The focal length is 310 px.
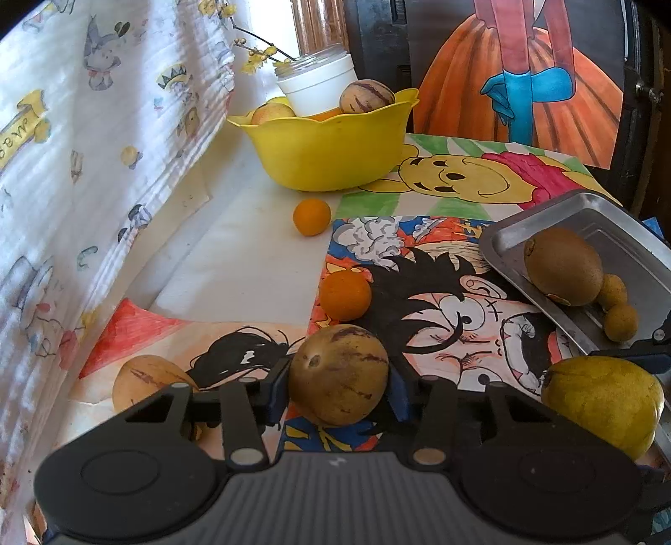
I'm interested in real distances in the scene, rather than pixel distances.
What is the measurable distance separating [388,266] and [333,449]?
0.143 metres

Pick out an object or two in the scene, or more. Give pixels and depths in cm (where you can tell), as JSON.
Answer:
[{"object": "striped melon", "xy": [367, 97], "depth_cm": 23.6}, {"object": "tan purple-streaked melon", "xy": [339, 375], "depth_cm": 11.9}, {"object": "brown kiwi", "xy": [562, 266], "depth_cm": 15.9}, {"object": "white jar", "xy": [317, 84], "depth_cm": 25.0}, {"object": "yellow bowl", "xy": [331, 147], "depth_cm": 26.8}, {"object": "curtain", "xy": [84, 147]}]

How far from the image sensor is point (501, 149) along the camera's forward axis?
1.292 ft

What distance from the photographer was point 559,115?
517 millimetres

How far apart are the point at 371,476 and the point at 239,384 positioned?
0.058 meters

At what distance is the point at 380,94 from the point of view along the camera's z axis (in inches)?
9.32

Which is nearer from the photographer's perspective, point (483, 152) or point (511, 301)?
point (511, 301)

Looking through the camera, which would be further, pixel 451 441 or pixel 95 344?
pixel 95 344

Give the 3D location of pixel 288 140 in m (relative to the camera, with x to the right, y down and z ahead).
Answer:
(-0.047, -0.142, 0.266)

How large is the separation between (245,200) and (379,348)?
284 mm

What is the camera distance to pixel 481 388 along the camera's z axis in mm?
151

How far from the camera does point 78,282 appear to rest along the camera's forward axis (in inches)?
5.47

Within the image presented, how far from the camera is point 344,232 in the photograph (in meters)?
0.275

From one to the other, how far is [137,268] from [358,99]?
0.239 metres

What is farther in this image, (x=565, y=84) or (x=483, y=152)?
(x=565, y=84)

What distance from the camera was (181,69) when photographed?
19.3cm

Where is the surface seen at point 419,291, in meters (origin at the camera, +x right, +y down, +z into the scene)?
(0.056, 0.001, 0.211)

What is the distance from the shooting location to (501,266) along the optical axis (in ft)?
0.677
